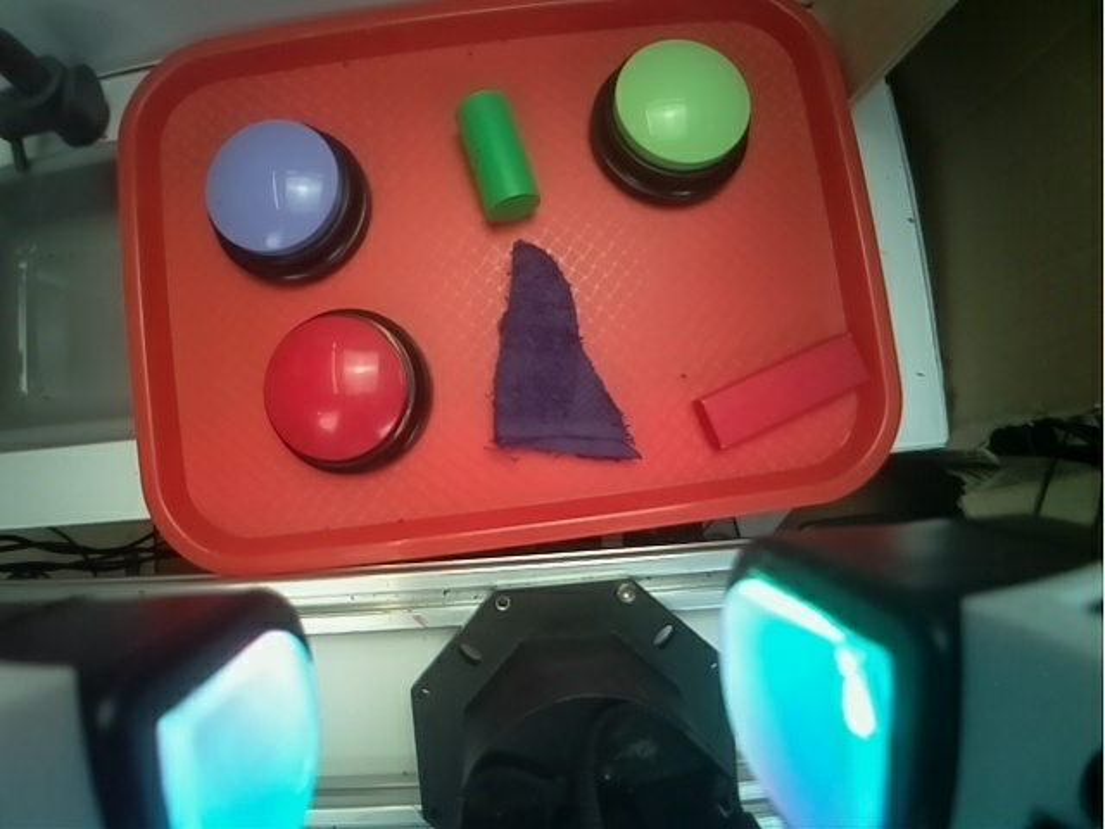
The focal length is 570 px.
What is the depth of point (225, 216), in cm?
28.1
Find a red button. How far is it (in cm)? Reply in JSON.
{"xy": [342, 384], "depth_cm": 27.7}
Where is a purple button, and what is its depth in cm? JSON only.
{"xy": [275, 187], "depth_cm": 28.0}
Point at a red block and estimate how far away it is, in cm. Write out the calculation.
Location: (781, 391)
Opposite edges: (705, 429), (858, 356)
Size in the image = √((858 − 705)² + (429 − 356)²) = 170 px
Actual size ≈ 9.3 cm
Distance from the camera = focal length × actual size ÷ size in the image = 570 × 9.3 ÷ 170 = 31.2 cm
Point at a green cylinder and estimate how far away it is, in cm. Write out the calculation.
Location: (496, 152)
Opposite edges: (477, 91), (516, 220)
Size in the image = √((516 − 477)² + (220 − 91)²) = 135 px
Actual size ≈ 6.7 cm
Distance from the camera = focal length × actual size ÷ size in the image = 570 × 6.7 ÷ 135 = 28.3 cm
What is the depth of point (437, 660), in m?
0.27
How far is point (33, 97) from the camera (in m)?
0.29
